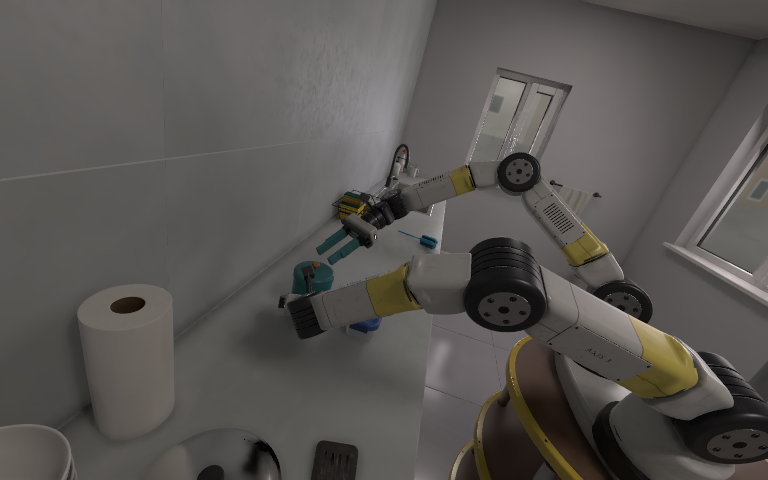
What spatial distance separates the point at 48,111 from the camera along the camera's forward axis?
0.373 metres

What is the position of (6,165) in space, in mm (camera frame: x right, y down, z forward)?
(-419, -83, 351)

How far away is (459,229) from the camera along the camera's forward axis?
3.368 m

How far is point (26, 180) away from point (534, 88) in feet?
10.861

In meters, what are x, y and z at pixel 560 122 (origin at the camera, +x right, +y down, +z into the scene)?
(1.585, -1.056, 2.843)

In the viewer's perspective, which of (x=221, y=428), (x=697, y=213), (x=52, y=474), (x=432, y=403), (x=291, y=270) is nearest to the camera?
(x=52, y=474)

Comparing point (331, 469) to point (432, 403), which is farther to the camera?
point (432, 403)

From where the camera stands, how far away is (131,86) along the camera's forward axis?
1.497 feet

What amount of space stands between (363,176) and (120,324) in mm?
1717

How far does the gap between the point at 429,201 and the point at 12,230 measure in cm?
78.9

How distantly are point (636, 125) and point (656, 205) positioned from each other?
2.516ft

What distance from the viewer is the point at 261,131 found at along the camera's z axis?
2.630 feet

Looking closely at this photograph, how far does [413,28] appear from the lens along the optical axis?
2150 millimetres

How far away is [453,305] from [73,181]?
0.539 metres

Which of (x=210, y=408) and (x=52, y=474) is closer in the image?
(x=52, y=474)

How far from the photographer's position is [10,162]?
354 mm

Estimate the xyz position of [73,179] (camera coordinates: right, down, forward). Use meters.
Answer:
(-0.412, -0.080, 0.420)

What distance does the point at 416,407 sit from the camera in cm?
71.1

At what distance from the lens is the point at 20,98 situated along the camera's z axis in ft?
1.134

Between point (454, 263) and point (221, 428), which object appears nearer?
point (454, 263)

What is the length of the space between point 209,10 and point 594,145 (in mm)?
3216

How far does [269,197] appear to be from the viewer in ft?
3.099

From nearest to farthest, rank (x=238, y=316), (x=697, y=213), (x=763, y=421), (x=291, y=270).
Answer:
(x=763, y=421) < (x=238, y=316) < (x=291, y=270) < (x=697, y=213)
